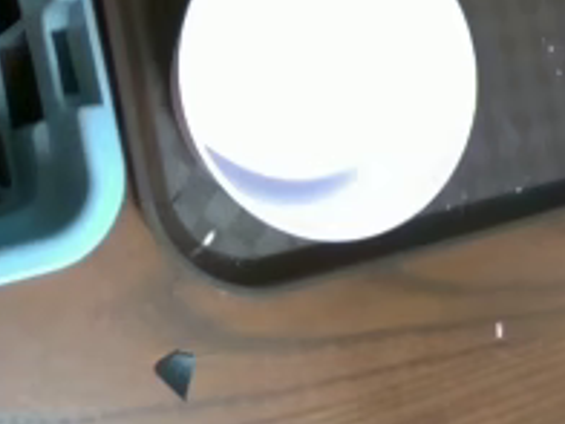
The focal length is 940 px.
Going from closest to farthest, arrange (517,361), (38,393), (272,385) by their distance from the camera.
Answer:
(38,393), (272,385), (517,361)

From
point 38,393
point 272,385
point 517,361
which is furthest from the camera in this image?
point 517,361

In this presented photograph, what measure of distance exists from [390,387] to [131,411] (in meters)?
0.11

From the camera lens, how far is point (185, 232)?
14.17 inches

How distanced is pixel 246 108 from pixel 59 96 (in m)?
0.12

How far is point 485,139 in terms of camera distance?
0.42 m

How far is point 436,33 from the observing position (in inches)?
14.07

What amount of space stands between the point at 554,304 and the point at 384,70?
0.14 metres

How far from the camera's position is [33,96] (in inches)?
12.50

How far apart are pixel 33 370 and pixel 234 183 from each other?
0.324ft

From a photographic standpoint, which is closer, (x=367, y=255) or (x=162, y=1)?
(x=162, y=1)

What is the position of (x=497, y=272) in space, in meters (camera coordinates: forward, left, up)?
(0.424, -0.096, -0.026)

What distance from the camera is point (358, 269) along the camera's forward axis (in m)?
0.39

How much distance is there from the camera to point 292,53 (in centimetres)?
36.9

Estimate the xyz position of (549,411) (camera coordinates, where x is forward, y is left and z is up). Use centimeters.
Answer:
(43.7, -12.1, -8.9)

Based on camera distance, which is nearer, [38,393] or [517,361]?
[38,393]

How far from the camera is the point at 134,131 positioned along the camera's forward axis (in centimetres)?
34.6

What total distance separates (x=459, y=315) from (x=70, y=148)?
0.22m

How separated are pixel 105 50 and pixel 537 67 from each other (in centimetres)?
20.2

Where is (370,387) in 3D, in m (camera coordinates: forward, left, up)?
(0.397, -0.036, -0.072)

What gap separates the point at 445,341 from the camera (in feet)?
1.35

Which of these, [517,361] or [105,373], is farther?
[517,361]

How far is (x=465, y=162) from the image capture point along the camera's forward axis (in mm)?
413
